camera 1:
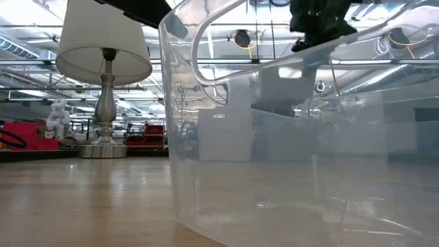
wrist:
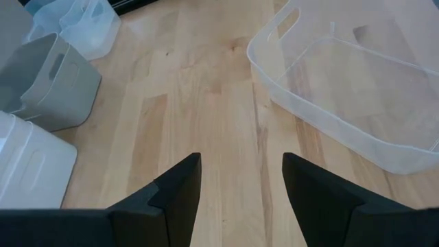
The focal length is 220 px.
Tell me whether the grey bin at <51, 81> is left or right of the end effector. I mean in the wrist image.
left

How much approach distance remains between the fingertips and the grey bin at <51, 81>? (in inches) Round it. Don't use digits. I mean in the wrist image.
ten inches

